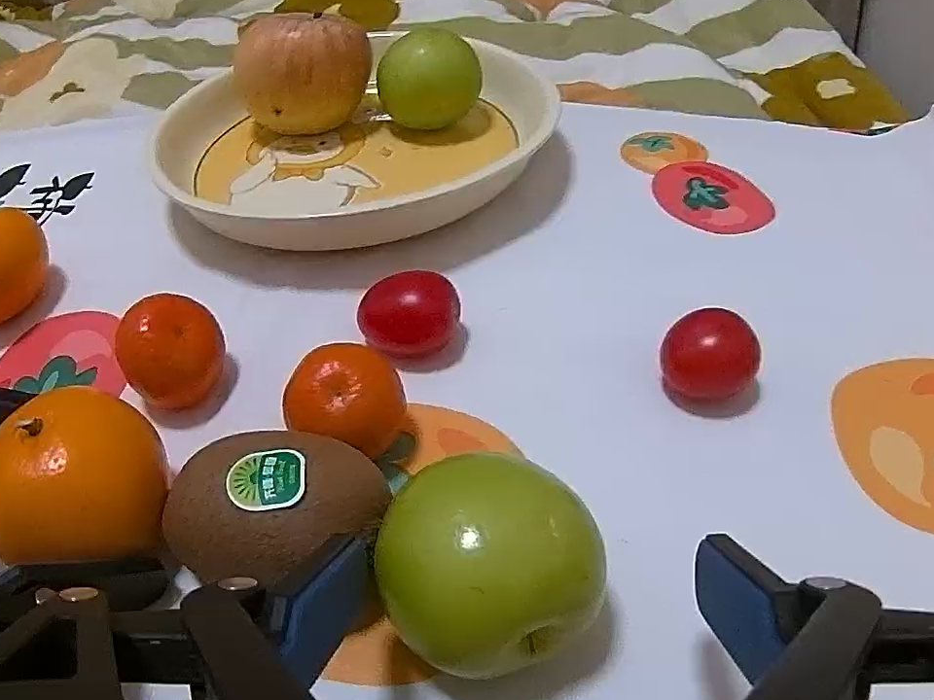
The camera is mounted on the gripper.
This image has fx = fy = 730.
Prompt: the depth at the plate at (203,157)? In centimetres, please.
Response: 33.5 centimetres

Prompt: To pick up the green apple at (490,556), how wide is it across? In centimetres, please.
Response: 4.5 centimetres

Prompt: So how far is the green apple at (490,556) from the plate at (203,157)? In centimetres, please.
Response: 29.6 centimetres

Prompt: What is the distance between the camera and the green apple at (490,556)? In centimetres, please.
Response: 13.1 centimetres

